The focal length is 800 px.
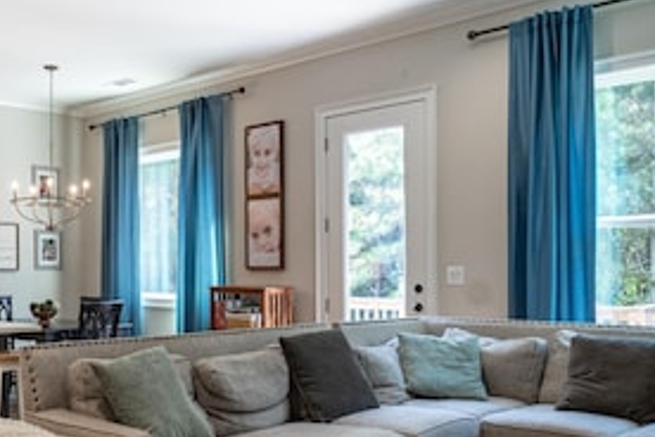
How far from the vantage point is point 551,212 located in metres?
5.14

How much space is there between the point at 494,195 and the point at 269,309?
199 cm

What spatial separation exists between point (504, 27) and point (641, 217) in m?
1.48

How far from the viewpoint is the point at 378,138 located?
6.13 metres

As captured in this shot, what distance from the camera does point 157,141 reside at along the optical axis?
7601 mm

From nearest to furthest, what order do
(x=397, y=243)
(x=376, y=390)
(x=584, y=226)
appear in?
(x=376, y=390), (x=584, y=226), (x=397, y=243)

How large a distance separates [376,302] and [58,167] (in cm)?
394

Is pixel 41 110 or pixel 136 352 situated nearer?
pixel 136 352

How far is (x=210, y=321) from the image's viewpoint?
6.85 metres

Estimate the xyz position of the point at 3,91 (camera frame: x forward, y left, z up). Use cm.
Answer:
(737, 308, 122)

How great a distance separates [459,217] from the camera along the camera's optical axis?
18.6 feet

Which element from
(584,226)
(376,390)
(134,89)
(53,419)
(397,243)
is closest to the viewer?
(53,419)

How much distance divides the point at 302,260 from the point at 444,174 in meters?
1.36

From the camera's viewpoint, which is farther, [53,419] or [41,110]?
[41,110]

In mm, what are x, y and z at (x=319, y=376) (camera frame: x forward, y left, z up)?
(3887, 47, -773)

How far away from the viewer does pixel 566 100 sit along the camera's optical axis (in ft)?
17.0

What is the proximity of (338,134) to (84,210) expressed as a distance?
3.26 m

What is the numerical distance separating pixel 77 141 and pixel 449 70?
4.25 meters

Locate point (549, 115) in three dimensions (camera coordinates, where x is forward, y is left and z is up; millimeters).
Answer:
(5227, -1299, 599)

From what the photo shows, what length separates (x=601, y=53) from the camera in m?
5.23

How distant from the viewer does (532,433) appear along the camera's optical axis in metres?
3.90

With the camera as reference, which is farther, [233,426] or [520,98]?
[520,98]

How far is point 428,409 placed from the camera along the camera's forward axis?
4.13 m
